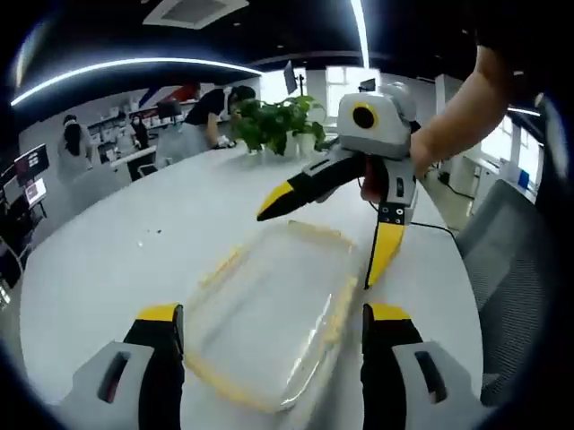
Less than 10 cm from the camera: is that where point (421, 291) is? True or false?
false
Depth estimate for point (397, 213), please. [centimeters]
13.3 cm
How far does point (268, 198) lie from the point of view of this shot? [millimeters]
211 mm
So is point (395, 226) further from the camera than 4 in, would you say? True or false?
true
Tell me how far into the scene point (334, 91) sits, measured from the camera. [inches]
185.4 in
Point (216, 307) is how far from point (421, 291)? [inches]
10.6 in
